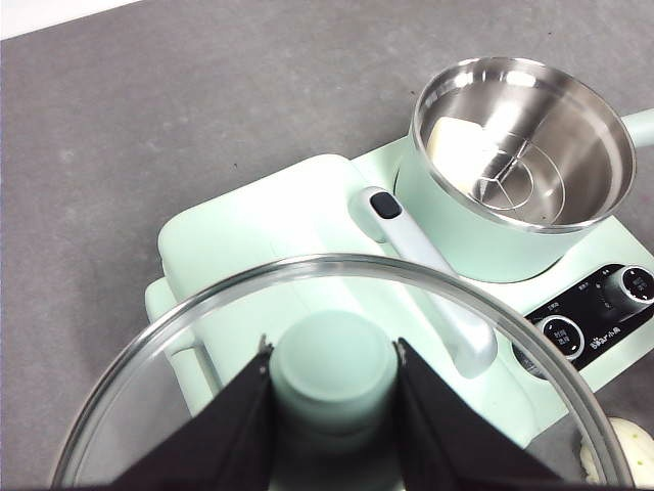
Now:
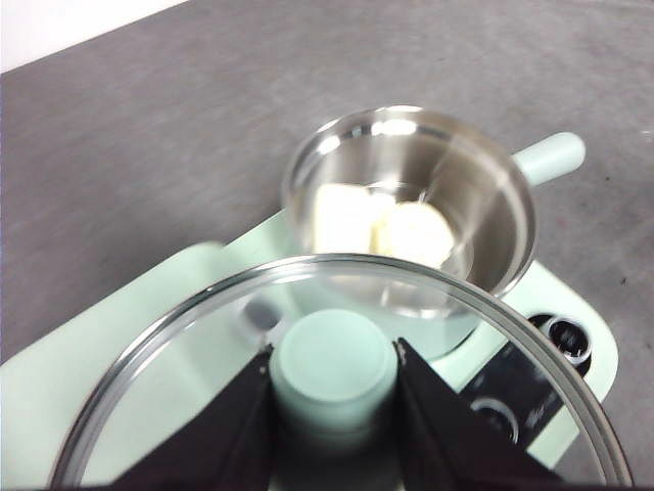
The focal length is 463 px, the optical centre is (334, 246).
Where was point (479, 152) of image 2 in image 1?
[588, 109]
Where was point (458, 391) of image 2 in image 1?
[532, 310]
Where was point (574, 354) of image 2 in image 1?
[642, 297]
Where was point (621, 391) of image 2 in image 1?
out of view
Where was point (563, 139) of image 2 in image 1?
out of view
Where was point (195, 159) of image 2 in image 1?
[315, 92]
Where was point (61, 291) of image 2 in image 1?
[200, 183]
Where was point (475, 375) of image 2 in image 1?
[549, 301]
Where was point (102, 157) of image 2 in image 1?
[237, 79]
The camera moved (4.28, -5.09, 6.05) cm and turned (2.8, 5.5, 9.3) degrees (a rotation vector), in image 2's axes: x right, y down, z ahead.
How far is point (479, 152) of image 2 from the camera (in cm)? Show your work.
Match in image 1: (588, 109)
Lens distortion: small
Corrected for the turn = (588, 109) rotated by (-2.8, -5.5, -9.3) degrees = (508, 105)
Disparity in y = 105 - 152 = -47 px
Pixels from centre = 105 - 246 = -141 px
Depth = (focal length · move down - pixels from centre · move ahead) / disparity = (463 · (-5.09) - (-141) · 6.05) / (-47) = (-2356.67 - (-853.05)) / (-47) = -1503.62 / (-47) = 32.0 cm
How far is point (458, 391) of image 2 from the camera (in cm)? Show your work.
Match in image 1: (532, 310)
Lens distortion: small
Corrected for the turn = (532, 310) rotated by (-2.8, -5.5, -9.3) degrees = (492, 302)
Disparity in y = 302 - 391 = -89 px
Pixels from centre = 302 - 246 = 56 px
Depth = (focal length · move down - pixels from centre · move ahead) / disparity = (463 · (-5.09) - 56 · 6.05) / (-89) = (-2356.67 - 338.8) / (-89) = -2695.47 / (-89) = 30.3 cm
